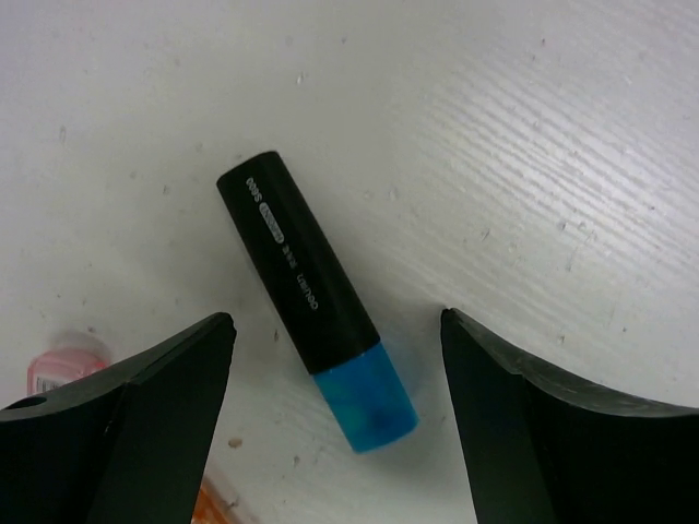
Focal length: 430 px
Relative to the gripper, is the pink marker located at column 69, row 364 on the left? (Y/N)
Y.

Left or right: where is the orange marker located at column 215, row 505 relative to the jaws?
Left.

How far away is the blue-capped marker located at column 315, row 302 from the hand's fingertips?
~0.014 metres.

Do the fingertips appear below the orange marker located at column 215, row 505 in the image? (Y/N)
N.

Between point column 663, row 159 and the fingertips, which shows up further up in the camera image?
Point column 663, row 159.

